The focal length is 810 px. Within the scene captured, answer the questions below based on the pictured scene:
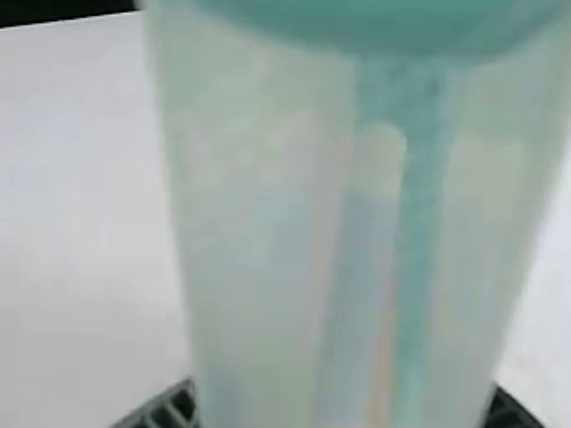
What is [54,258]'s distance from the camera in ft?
0.953

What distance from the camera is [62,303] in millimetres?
276

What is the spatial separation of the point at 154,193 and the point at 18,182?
0.054m

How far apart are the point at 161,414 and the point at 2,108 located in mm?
270

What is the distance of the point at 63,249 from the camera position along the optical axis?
29.4cm

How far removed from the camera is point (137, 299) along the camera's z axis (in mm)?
277

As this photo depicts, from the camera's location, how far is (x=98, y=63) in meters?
0.376

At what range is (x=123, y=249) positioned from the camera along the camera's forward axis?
29.4 centimetres

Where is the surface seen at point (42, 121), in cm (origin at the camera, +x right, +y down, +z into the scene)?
(-10.3, -3.9, 34.6)

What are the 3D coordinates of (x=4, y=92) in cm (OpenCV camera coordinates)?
(-12.4, -5.4, 36.1)

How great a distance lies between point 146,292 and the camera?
11.02 inches

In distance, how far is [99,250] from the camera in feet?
0.963

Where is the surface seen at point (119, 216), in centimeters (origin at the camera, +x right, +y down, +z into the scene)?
(-6.3, 0.1, 30.6)

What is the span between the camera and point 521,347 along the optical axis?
0.867 ft
